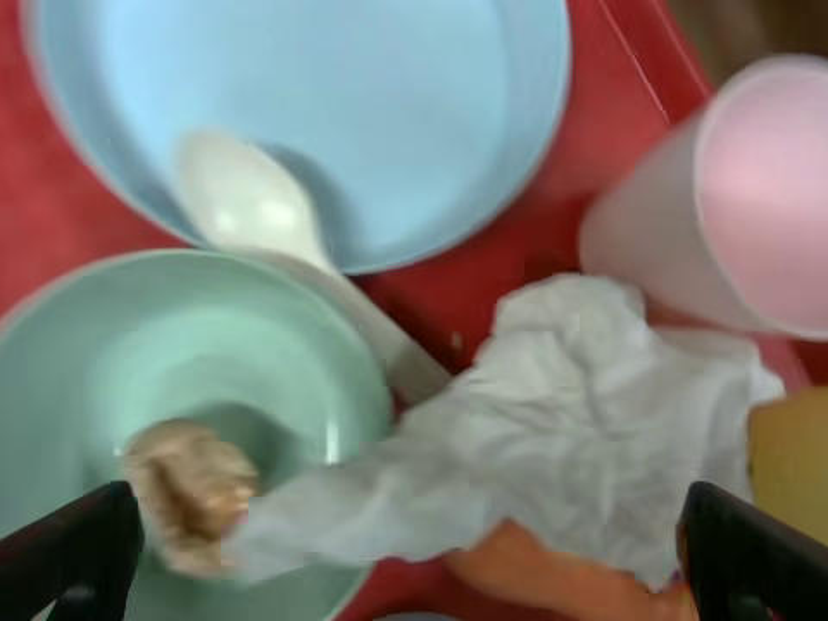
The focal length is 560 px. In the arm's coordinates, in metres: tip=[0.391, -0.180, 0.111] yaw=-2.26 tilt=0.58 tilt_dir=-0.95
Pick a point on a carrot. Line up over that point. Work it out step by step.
Carrot: at (554, 571)
Where the gripper would land: (387, 476)
Offset right in the picture ≈ 0.063 m
Offset up in the picture ≈ -0.042 m
Picture right, in the arm's axes = (cos(yaw), sin(yaw)) = (cos(-2.26), sin(-2.26)) = (-0.636, -0.772)
Picture up, in the arm's axes = (-sin(yaw), cos(yaw)) = (0.772, -0.636)
Move = offset right × picture right + offset up × picture up = 0.063 × (-0.636, -0.772) + (-0.042) × (0.772, -0.636) = (-0.072, -0.022) m
Target = tip + move = (0.391, -0.180) + (-0.072, -0.022) = (0.319, -0.202) m
Distance to move = √((-0.072)² + (-0.022)²) = 0.075 m
Lined up before moving (within 0.02 m)? 0.075 ≥ 0.02, so no
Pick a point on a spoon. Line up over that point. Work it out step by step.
Spoon: at (250, 197)
Where the gripper would land: (387, 476)
Offset right in the picture ≈ -0.039 m
Offset up in the picture ≈ 0.077 m
Picture right, in the arm's axes = (cos(yaw), sin(yaw)) = (cos(-2.26), sin(-2.26)) = (-0.636, -0.772)
Picture up, in the arm's axes = (-sin(yaw), cos(yaw)) = (0.772, -0.636)
Move = offset right × picture right + offset up × picture up = -0.039 × (-0.636, -0.772) + 0.077 × (0.772, -0.636) = (0.084, -0.019) m
Target = tip + move = (0.391, -0.180) + (0.084, -0.019) = (0.475, -0.199) m
Distance to move = √(0.084² + (-0.019)²) = 0.086 m
Lined up before moving (within 0.02 m)? 0.086 ≥ 0.02, so no
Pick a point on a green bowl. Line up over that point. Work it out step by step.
Green bowl: at (68, 397)
Where the gripper would land: (387, 476)
Offset right in the picture ≈ -0.093 m
Offset up in the picture ≈ 0.013 m
Picture right, in the arm's axes = (cos(yaw), sin(yaw)) = (cos(-2.26), sin(-2.26)) = (-0.636, -0.772)
Picture up, in the arm's axes = (-sin(yaw), cos(yaw)) = (0.772, -0.636)
Move = offset right × picture right + offset up × picture up = -0.093 × (-0.636, -0.772) + 0.013 × (0.772, -0.636) = (0.069, 0.064) m
Target = tip + move = (0.391, -0.180) + (0.069, 0.064) = (0.460, -0.116) m
Distance to move = √(0.069² + 0.064²) = 0.094 m
Lined up before moving (within 0.02 m)? 0.094 ≥ 0.02, so no
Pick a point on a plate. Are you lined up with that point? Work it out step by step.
Plate: at (378, 87)
Where the gripper would land: (387, 476)
Offset right in the picture ≈ 0.004 m
Offset up in the picture ≈ 0.133 m
Picture right, in the arm's axes = (cos(yaw), sin(yaw)) = (cos(-2.26), sin(-2.26)) = (-0.636, -0.772)
Picture up, in the arm's axes = (-sin(yaw), cos(yaw)) = (0.772, -0.636)
Move = offset right × picture right + offset up × picture up = 0.004 × (-0.636, -0.772) + 0.133 × (0.772, -0.636) = (0.100, -0.088) m
Target = tip + move = (0.391, -0.180) + (0.100, -0.088) = (0.491, -0.268) m
Distance to move = √(0.100² + (-0.088)²) = 0.133 m
Lined up (within 0.02 m)? 0.133 ≥ 0.02, so no
